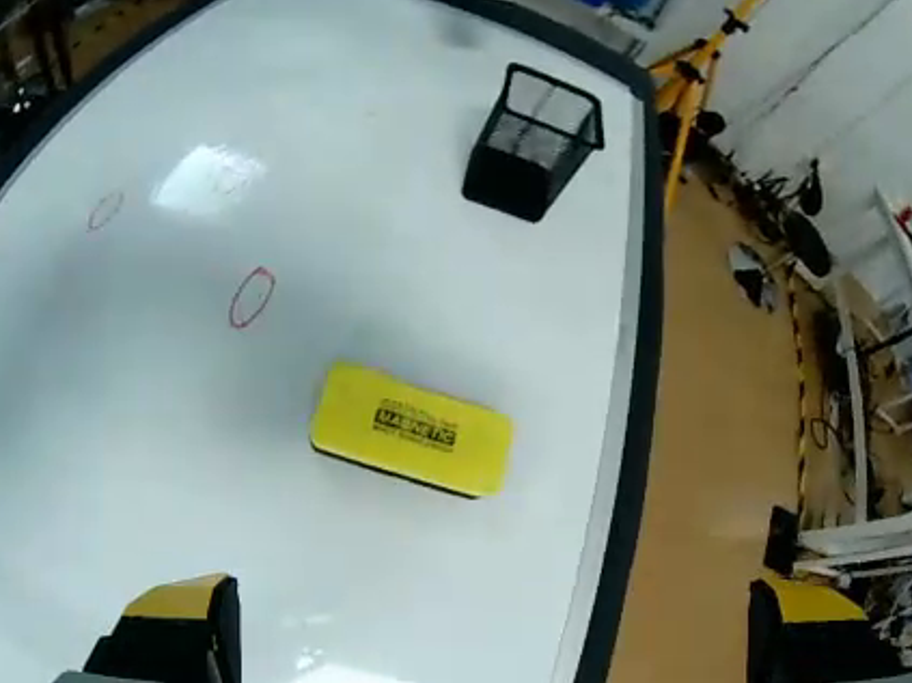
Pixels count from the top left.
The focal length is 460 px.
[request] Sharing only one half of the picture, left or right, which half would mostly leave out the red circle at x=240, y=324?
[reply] right
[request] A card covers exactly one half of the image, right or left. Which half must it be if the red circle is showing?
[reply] right
